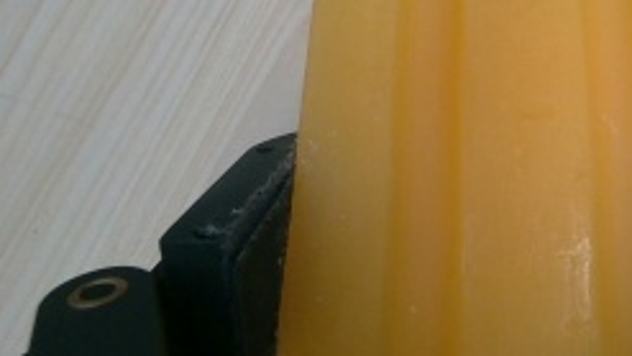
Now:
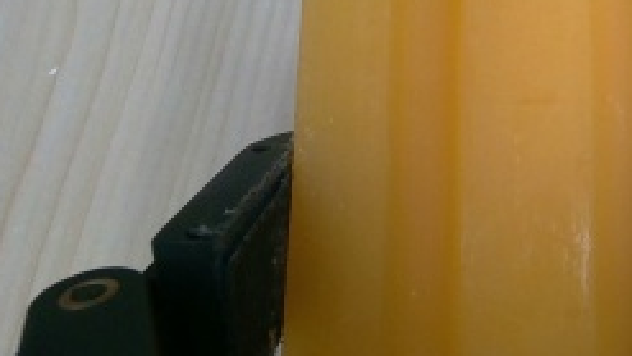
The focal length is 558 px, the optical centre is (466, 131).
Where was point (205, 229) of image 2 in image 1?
on the gripper
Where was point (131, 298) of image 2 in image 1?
on the gripper
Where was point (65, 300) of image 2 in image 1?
on the gripper
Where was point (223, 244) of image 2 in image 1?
on the gripper
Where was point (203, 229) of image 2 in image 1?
on the gripper
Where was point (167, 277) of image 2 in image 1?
on the gripper
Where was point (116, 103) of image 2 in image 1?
out of view
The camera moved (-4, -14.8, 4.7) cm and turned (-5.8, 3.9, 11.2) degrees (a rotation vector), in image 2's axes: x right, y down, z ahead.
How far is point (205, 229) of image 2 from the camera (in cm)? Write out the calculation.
In image 1: it moves with the camera, so can't triangulate
Depth by eye ≈ 6.5 cm
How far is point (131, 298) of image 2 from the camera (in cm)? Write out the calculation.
In image 1: it moves with the camera, so can't triangulate
Depth by eye ≈ 6.2 cm
